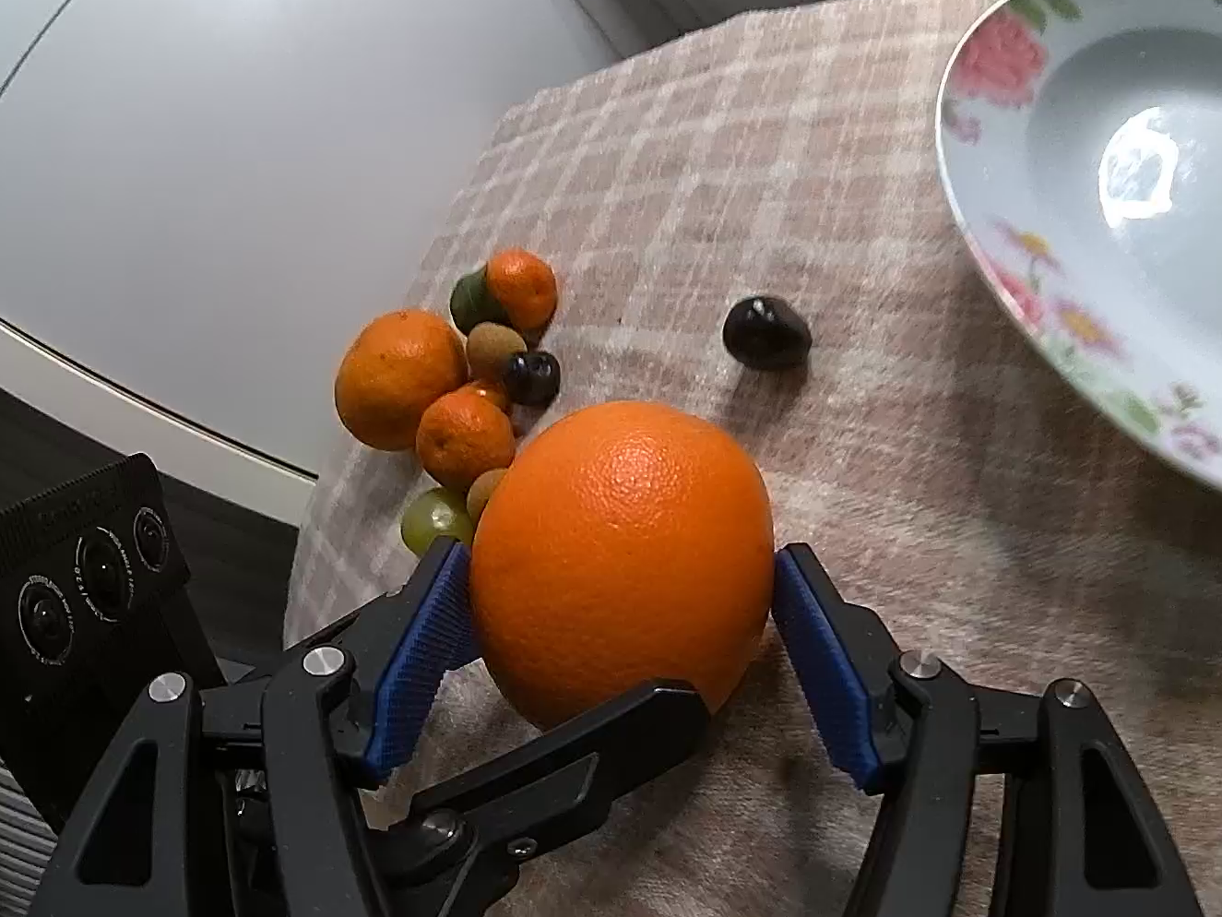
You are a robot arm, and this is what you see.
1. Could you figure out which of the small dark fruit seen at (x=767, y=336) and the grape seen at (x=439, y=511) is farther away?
The grape.
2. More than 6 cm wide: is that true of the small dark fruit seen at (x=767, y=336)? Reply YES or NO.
NO.
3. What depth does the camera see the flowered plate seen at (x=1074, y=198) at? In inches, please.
4.2 in.
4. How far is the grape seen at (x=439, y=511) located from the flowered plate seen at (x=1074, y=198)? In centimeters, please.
23.9 cm.
